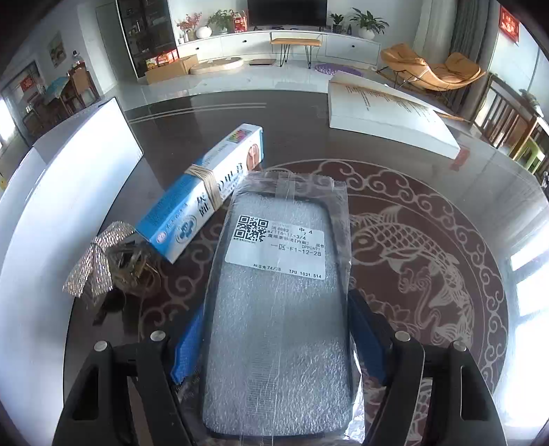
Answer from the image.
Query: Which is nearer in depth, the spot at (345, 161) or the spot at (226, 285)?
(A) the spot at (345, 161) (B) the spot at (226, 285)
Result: (B) the spot at (226, 285)
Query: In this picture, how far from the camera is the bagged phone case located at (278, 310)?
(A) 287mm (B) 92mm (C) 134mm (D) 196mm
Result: (B) 92mm
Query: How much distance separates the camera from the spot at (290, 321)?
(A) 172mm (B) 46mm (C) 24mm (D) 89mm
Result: (D) 89mm
